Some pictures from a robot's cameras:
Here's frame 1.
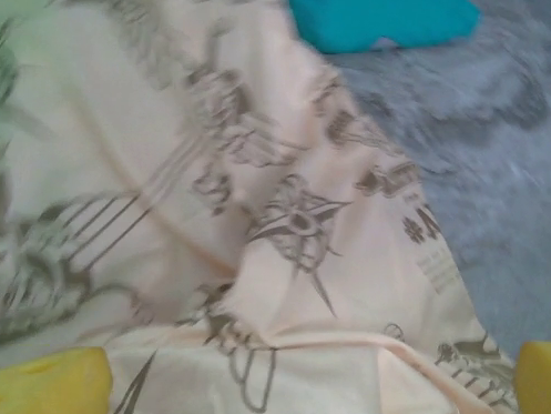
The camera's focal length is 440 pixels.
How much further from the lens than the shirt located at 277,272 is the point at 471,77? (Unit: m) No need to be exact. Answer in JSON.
{"value_m": 0.23}
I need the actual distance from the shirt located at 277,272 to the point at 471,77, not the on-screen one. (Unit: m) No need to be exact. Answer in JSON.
{"value_m": 0.37}
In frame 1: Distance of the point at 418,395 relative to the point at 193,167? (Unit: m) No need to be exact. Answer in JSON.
{"value_m": 0.20}
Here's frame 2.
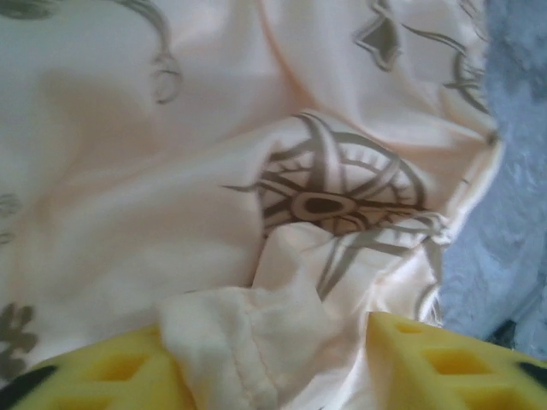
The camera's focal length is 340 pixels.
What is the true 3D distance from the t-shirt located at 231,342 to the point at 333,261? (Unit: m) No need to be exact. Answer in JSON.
{"value_m": 0.04}
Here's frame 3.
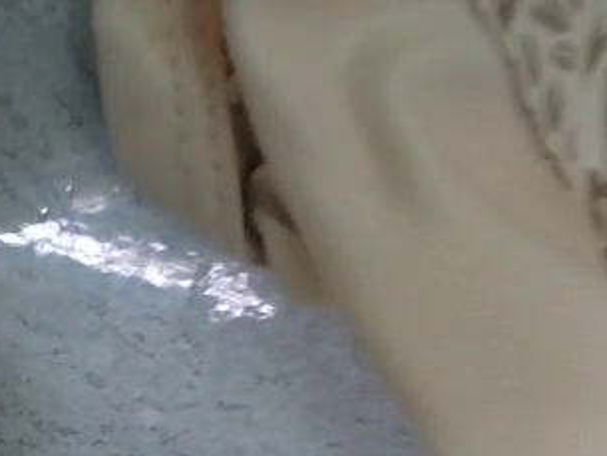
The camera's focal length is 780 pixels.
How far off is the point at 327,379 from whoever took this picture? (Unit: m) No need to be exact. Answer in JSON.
{"value_m": 0.11}
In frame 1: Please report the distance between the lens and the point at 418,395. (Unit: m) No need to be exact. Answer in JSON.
{"value_m": 0.21}
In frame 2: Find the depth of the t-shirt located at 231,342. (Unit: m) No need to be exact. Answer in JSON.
{"value_m": 0.07}
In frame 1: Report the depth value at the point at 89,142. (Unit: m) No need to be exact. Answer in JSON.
{"value_m": 0.29}
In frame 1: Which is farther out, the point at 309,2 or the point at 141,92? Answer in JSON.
{"value": "point at 309,2"}
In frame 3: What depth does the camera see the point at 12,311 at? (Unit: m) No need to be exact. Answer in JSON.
{"value_m": 0.09}
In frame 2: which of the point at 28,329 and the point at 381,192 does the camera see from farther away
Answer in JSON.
{"value": "point at 381,192"}
